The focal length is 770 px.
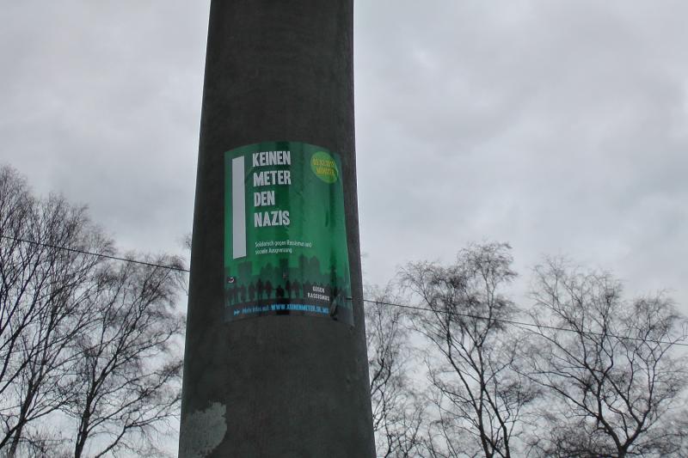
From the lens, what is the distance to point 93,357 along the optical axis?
23.6 m

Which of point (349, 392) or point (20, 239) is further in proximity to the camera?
point (20, 239)

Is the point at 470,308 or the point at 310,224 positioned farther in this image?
the point at 470,308

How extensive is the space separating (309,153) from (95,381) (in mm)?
21898

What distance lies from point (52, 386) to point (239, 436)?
19899 millimetres

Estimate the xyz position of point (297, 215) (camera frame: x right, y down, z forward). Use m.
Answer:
(-0.23, -0.07, 3.79)

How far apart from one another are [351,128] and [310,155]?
458 millimetres

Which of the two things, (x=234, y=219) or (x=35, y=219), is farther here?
(x=35, y=219)

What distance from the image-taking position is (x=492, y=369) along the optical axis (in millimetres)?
26531

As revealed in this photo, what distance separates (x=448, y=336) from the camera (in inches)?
1088

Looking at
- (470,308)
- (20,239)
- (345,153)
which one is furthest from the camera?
(470,308)

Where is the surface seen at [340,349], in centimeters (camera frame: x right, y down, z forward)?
(-1, 57, 362)

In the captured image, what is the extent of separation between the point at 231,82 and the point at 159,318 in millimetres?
23589

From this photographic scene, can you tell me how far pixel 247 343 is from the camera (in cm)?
349

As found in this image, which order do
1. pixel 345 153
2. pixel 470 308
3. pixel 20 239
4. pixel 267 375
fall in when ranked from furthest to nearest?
pixel 470 308 > pixel 20 239 > pixel 345 153 > pixel 267 375

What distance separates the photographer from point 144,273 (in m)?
27.0

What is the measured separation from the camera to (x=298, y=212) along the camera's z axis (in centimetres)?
380

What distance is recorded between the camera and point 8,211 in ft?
72.1

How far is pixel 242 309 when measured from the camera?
360 cm

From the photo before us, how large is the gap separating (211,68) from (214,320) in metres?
1.49

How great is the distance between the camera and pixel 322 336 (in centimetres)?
357

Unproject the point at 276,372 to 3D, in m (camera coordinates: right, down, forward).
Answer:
(-0.30, 0.63, 3.37)

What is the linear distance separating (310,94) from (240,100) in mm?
368
